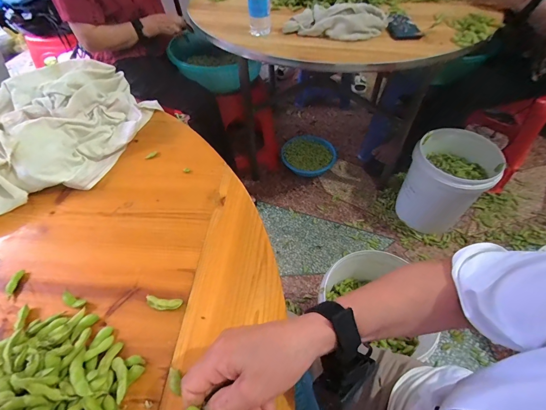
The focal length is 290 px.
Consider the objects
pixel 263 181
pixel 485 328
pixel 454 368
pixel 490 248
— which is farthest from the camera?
pixel 263 181

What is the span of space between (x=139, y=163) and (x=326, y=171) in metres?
1.131

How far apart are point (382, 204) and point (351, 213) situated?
164 millimetres

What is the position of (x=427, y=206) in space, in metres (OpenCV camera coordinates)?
(0.673, 0.005, 1.251)

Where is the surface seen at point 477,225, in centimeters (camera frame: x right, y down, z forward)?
(100.0, 9.9, 140.6)

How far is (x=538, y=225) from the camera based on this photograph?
4.767ft

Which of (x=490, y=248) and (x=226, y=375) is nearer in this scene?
(x=226, y=375)

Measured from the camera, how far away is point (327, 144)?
159.2cm

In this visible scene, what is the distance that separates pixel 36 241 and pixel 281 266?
2.966ft

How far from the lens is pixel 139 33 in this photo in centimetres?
103.9

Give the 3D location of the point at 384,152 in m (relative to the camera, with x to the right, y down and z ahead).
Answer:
(0.680, -0.322, 1.757)

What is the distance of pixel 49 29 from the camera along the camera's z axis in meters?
1.511

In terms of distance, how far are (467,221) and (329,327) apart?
147.6 centimetres

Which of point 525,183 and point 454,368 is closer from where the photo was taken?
point 454,368

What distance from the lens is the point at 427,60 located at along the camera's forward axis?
0.882m

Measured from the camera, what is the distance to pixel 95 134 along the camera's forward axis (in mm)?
526

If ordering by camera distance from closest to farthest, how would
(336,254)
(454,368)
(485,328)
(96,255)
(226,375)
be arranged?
(226,375) < (485,328) < (96,255) < (454,368) < (336,254)

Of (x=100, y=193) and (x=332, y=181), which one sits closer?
(x=100, y=193)

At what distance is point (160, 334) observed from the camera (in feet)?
1.108

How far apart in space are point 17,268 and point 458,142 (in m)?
1.525

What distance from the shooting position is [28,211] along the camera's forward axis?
455mm

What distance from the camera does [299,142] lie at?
154.4 cm

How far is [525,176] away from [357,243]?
3.978 feet
